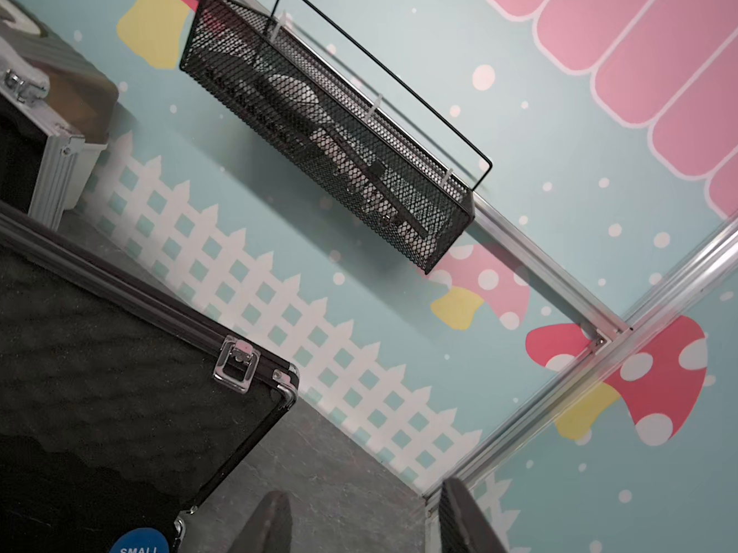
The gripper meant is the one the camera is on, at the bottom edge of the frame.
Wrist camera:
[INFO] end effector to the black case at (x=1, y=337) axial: 15.6cm
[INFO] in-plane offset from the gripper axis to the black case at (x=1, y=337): 25.0cm left, then 4.3cm down
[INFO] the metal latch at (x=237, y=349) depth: 26.2cm
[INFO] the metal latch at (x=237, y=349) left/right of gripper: left
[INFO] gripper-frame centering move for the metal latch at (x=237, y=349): 8.9cm left, then 5.3cm down
